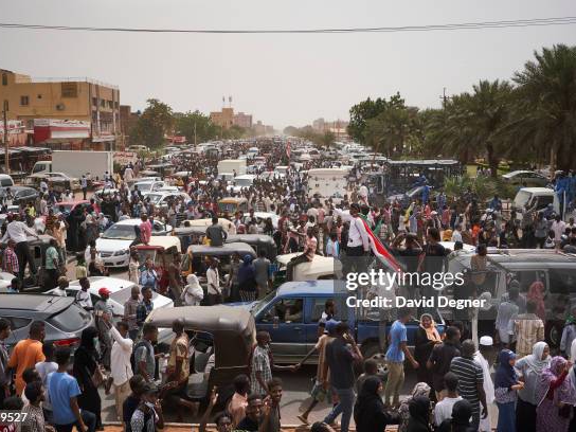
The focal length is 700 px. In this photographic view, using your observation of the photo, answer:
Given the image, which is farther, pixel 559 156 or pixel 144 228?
pixel 559 156

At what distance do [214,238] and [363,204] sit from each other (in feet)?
23.0

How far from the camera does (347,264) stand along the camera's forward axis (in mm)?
11895

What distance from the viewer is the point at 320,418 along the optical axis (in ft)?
30.9

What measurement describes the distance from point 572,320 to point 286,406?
4473mm

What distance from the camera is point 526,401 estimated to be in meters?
8.21

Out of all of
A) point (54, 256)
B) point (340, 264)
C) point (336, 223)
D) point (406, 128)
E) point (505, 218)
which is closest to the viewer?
point (340, 264)

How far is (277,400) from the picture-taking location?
23.6 ft

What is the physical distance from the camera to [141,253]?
650 inches

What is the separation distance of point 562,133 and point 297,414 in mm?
28345

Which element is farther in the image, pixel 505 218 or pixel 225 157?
pixel 225 157

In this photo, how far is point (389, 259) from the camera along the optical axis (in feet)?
39.1

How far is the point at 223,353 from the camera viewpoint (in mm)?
8994

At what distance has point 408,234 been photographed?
465 inches

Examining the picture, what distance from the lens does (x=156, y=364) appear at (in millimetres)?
9189

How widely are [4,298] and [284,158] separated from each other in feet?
225

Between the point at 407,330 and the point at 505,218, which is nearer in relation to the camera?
the point at 407,330

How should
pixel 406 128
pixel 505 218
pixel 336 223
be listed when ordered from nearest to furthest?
1. pixel 336 223
2. pixel 505 218
3. pixel 406 128

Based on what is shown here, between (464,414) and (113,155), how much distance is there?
2159 inches

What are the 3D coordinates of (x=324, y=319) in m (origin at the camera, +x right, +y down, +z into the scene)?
(0.53, 1.50, 10.19)

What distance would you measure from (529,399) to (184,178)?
35.7 meters

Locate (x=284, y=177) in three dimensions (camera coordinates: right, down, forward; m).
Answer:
(-0.23, -2.41, 43.66)

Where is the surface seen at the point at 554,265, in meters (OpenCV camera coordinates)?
(4.48, 0.83, 11.85)
